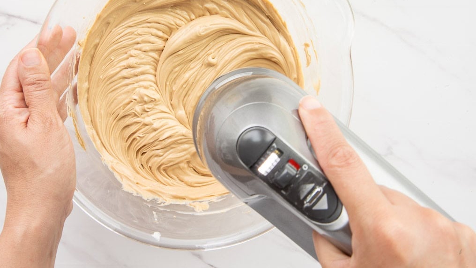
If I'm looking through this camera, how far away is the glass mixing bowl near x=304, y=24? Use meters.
0.504 m.
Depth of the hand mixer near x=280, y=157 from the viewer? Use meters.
0.362 m.
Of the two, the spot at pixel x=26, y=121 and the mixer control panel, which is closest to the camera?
The mixer control panel.
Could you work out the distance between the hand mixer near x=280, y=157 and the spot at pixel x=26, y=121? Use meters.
0.192 m.
